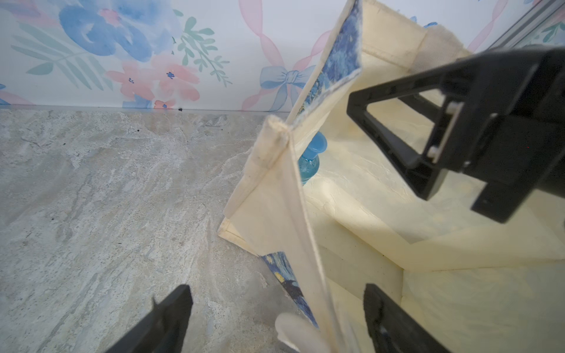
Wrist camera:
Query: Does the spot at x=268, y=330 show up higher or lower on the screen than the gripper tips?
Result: lower
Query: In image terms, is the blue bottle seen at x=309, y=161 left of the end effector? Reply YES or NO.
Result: NO
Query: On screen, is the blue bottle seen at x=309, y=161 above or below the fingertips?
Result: above
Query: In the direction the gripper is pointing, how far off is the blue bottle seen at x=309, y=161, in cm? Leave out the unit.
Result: 17.1
